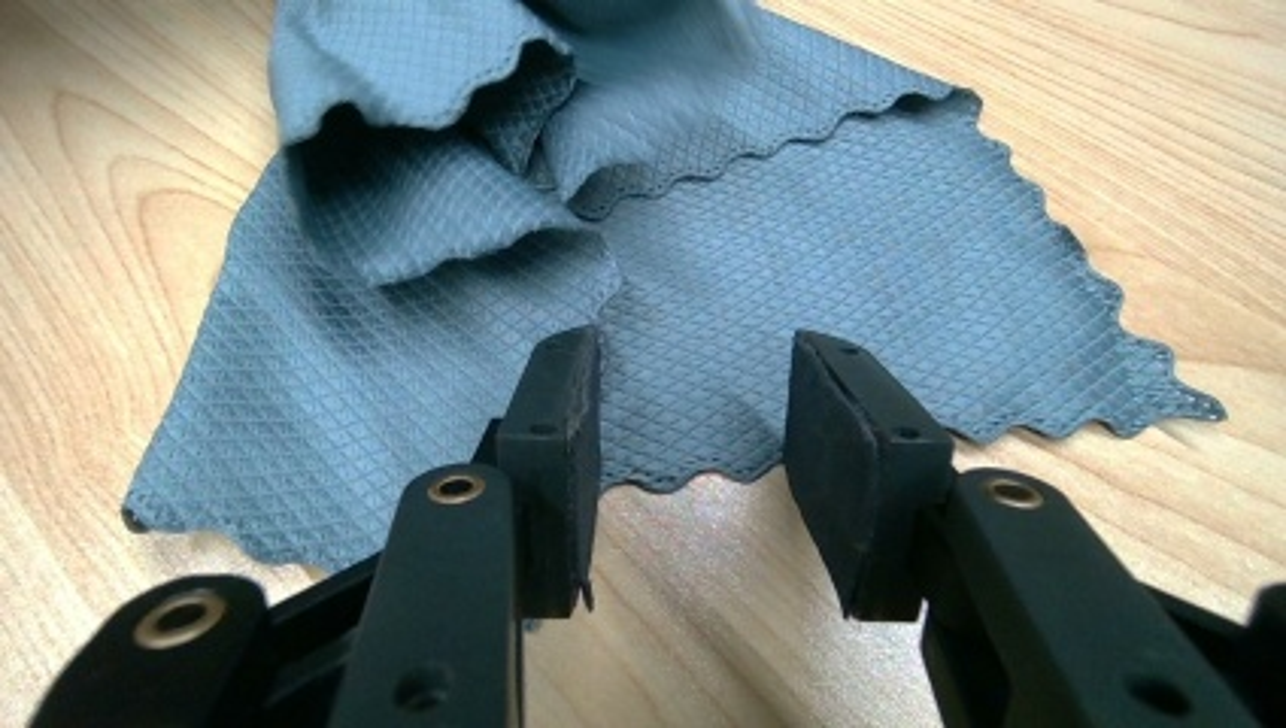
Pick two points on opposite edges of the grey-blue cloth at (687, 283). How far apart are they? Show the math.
Real size ~ 16.5 cm
Edges: (219, 283), (1111, 283)
Size in the image = 1111 - 219 = 892 px
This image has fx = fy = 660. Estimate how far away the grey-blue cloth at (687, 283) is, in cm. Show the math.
Distance from the camera = focal length * real size / size in the image = 660 * 16.5 / 892 = 12.2 cm
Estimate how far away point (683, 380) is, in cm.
11.7
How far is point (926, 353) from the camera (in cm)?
11.4
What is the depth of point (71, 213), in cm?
13.6
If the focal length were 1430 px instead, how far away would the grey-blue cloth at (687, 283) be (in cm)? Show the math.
Distance from the camera = focal length * real size / size in the image = 1430 * 16.5 / 892 = 26.5 cm
